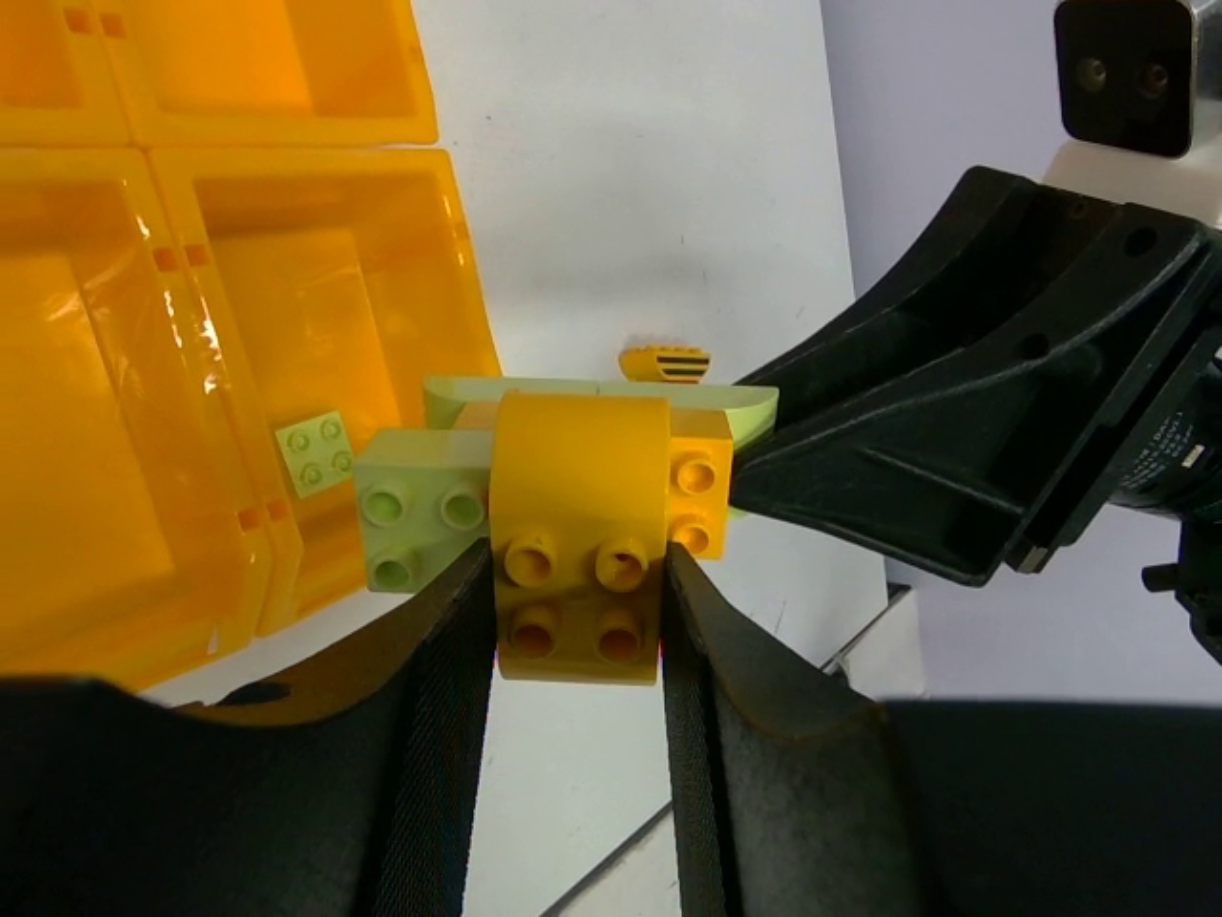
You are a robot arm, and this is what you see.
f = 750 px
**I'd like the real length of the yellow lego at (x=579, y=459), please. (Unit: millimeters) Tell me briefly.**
End to end, the yellow lego at (x=579, y=459) spans about 55 millimetres.

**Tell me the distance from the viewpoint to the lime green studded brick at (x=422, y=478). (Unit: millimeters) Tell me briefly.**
The camera is separated from the lime green studded brick at (x=422, y=478) by 143 millimetres.

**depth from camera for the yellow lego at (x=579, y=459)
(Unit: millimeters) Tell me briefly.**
Seen from the camera, the yellow lego at (x=579, y=459) lies at a depth of 132 millimetres.

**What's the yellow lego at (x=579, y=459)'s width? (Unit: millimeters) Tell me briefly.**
The real-world width of the yellow lego at (x=579, y=459) is close to 31 millimetres.

